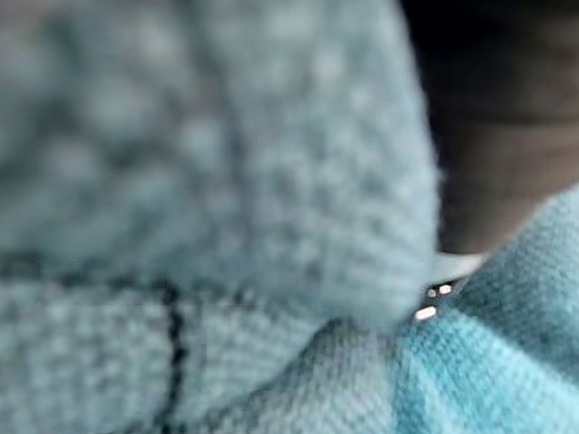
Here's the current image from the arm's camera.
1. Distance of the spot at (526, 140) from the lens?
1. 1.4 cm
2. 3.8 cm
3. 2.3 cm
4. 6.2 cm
4
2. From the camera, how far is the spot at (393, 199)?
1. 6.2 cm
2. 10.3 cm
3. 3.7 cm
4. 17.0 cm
1
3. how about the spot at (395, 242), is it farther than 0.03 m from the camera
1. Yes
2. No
1
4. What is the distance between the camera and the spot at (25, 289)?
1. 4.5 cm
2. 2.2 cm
1
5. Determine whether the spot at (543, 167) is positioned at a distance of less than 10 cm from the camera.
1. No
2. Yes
2
